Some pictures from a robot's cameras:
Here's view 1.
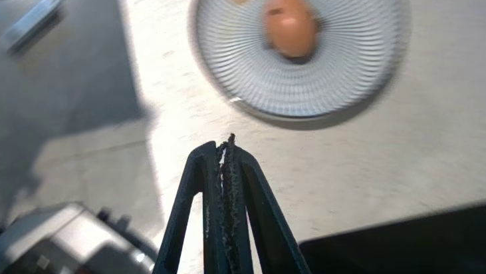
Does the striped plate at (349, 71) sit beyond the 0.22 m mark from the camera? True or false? True
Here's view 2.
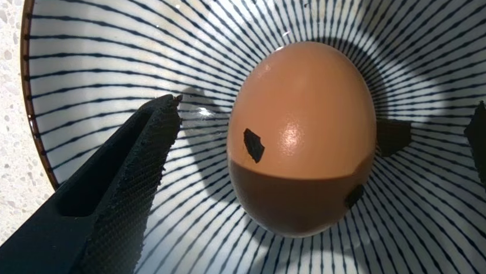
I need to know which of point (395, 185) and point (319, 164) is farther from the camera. Point (395, 185) is the farther one.
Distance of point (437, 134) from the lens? 0.123 m or so.
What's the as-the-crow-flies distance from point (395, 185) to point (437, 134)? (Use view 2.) I get 0.024 m.
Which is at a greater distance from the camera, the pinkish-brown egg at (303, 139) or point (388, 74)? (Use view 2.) The farther one is point (388, 74).
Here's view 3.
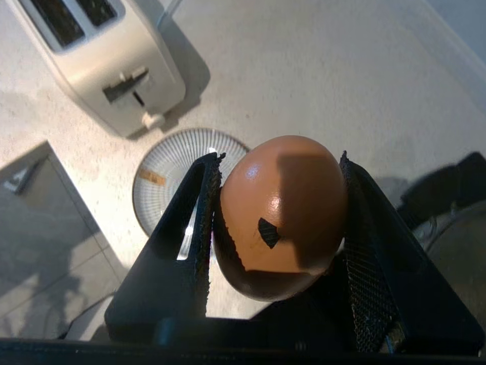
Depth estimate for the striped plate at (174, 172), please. Estimated at 0.481 m.
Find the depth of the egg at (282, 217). It's about 0.091 m away.
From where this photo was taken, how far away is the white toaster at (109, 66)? It's 0.353 m away.
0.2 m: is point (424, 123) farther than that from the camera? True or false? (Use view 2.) False
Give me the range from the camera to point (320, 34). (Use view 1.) Around 0.402 m.
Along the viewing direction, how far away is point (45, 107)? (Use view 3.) Close to 0.513 m.
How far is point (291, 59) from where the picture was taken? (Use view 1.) Roughly 0.394 m.
